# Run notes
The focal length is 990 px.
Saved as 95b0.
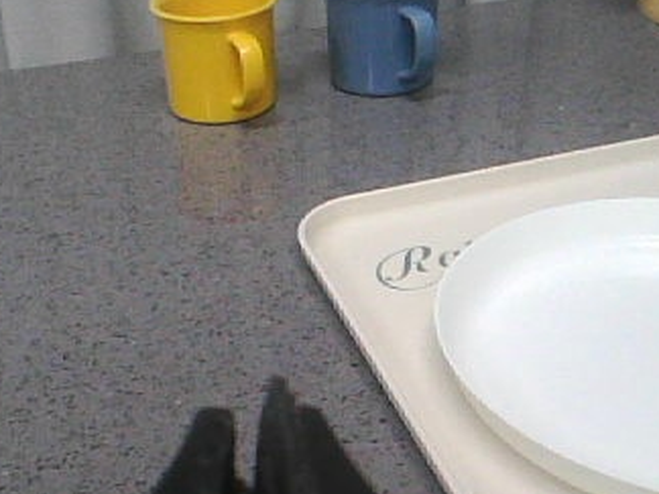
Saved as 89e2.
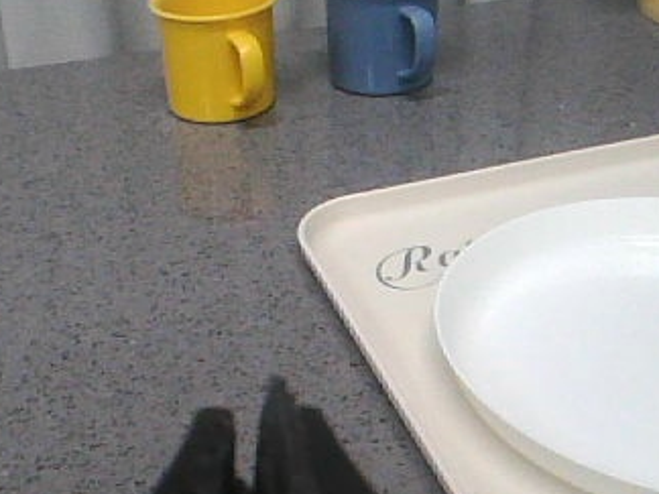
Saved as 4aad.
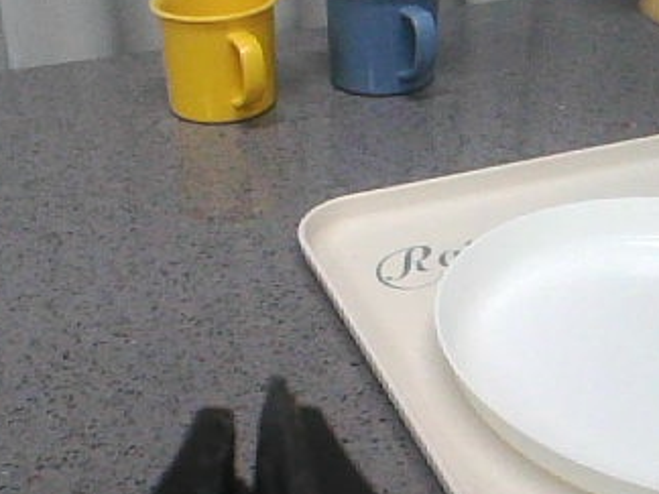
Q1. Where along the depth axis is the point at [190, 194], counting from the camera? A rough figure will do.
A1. 521 millimeters.

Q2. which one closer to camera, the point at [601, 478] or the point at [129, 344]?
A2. The point at [601, 478].

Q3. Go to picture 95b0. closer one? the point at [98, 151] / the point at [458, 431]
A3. The point at [458, 431].

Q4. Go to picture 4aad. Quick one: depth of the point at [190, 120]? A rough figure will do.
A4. 606 millimeters.

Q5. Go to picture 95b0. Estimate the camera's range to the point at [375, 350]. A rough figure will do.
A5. 382 millimeters.

